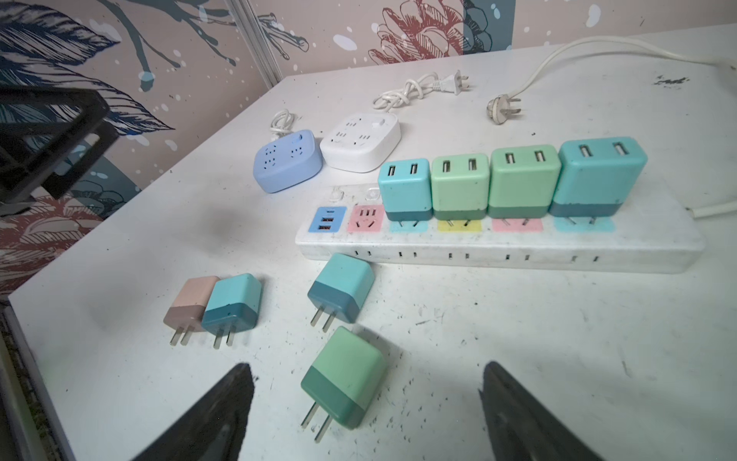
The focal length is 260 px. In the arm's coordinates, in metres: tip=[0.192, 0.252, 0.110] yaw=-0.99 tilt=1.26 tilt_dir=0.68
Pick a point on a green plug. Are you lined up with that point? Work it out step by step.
Green plug: pixel (344, 379)
Where the gripper would land if lowered straight down: (411, 426)
Offset right in the image: about -0.036 m
Offset up in the image: about 0.020 m
Image right, in the arm's axes = (cos(yaw), sin(yaw)) = (cos(-0.99), sin(-0.99)) = (0.549, -0.836)
Image up, in the arm's axes = (-sin(yaw), cos(yaw)) = (0.836, 0.549)
Move = offset right * image right + offset up * image up = -0.036 * (0.549, -0.836) + 0.020 * (0.836, 0.549) = (-0.003, 0.041) m
Goal = tip + move = (0.192, 0.252) + (-0.003, 0.041) = (0.189, 0.293) m
Distance to move = sqrt((-0.003)^2 + 0.041^2) = 0.041 m
Lined up (within 0.02 m)? 0.041 >= 0.02, so no
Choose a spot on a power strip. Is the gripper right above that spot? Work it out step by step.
Power strip: pixel (518, 243)
Where the gripper would land if lowered straight down: (411, 426)
Offset right in the image: about 0.096 m
Offset up in the image: about 0.094 m
Image right, in the arm's axes = (cos(yaw), sin(yaw)) = (cos(-0.99), sin(-0.99)) = (0.549, -0.836)
Image up, in the arm's axes = (-sin(yaw), cos(yaw)) = (0.836, 0.549)
Move = offset right * image right + offset up * image up = 0.096 * (0.549, -0.836) + 0.094 * (0.836, 0.549) = (0.131, -0.029) m
Goal = tip + move = (0.192, 0.252) + (0.131, -0.029) = (0.323, 0.223) m
Distance to move = sqrt(0.131^2 + (-0.029)^2) = 0.134 m
Lined up (within 0.02 m)? 0.134 >= 0.02, so no
